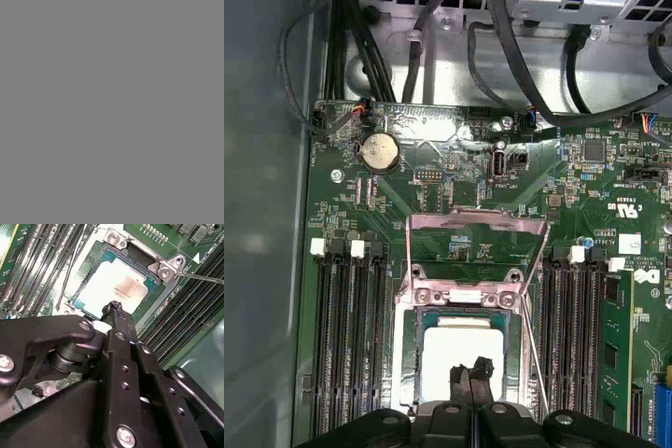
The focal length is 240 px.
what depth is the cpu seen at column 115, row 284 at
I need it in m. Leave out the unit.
0.186

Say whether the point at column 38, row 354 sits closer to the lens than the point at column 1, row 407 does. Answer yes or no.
No

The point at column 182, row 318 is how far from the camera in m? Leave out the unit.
0.206

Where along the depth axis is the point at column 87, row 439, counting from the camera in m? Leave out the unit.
0.067

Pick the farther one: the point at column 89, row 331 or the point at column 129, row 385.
point at column 89, row 331

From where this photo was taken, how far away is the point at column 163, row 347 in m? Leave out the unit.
0.223

